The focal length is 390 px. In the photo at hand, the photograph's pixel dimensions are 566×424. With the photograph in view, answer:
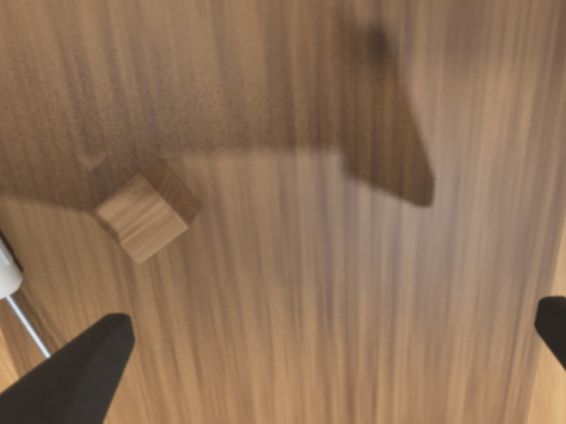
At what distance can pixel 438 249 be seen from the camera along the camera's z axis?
0.470 feet

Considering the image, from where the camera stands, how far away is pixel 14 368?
0.557 ft

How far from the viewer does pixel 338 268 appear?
147 millimetres

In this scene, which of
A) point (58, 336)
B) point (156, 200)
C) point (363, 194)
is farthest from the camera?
point (58, 336)

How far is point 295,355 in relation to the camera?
0.16 metres

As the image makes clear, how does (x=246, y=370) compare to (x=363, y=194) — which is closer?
(x=363, y=194)

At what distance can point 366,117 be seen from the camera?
128mm

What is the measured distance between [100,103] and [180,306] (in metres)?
0.08

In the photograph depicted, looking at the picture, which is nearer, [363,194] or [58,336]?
[363,194]

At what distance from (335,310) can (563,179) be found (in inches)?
3.65

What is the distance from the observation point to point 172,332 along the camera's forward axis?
0.16m

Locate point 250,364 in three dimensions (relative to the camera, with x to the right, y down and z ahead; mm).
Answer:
(-13, 63, 163)

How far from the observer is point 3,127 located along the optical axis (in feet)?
0.43

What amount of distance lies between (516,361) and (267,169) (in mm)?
129

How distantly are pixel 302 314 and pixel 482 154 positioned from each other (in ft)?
0.29

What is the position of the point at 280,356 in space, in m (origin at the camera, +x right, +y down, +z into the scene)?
(-0.001, 0.060, 0.161)

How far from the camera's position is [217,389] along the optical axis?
0.17 meters

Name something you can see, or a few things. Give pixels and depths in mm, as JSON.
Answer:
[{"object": "cube", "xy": [148, 211], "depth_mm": 118}]
